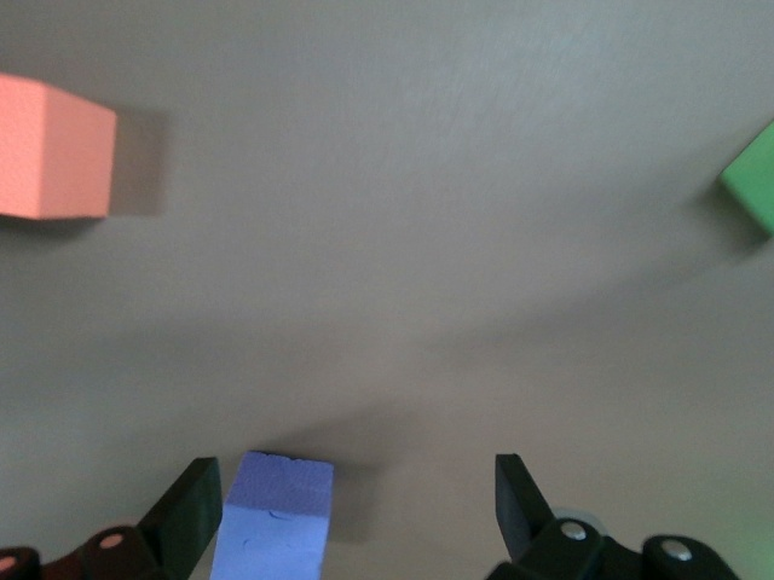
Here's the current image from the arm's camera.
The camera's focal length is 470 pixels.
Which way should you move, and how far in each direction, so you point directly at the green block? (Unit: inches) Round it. The offset is 9 inches right and 4 inches up.
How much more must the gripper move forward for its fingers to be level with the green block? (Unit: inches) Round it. 5 inches in the pointing direction.
